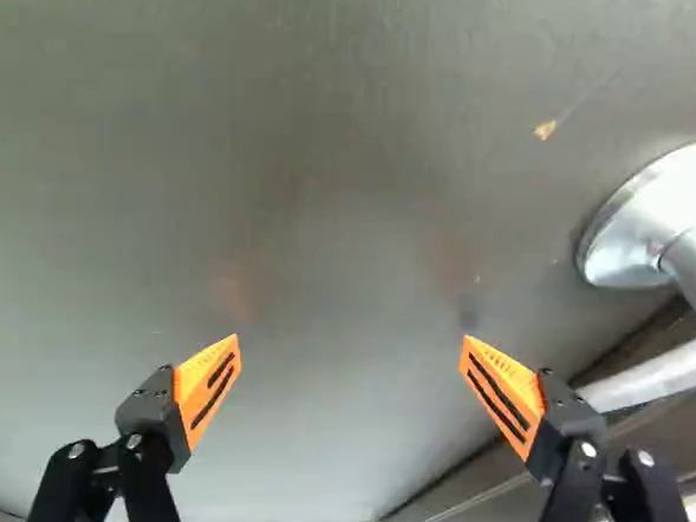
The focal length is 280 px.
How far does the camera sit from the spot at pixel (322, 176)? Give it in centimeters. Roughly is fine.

12 cm

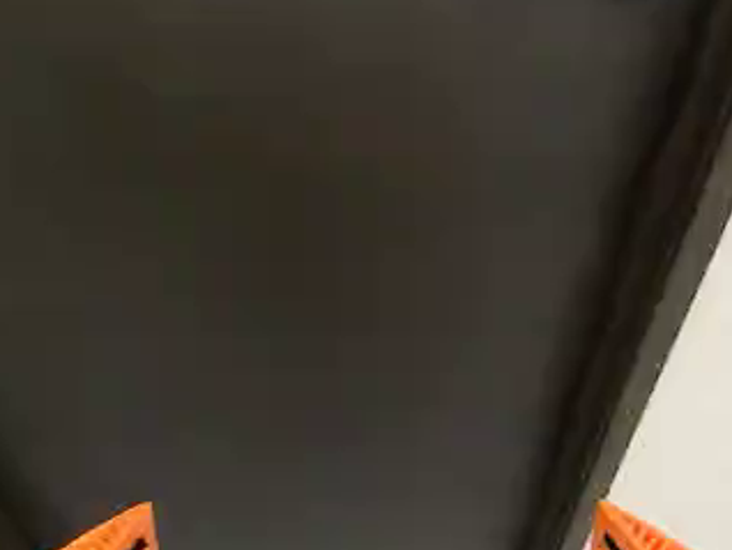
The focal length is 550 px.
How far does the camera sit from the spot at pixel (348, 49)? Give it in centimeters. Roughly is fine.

57 cm

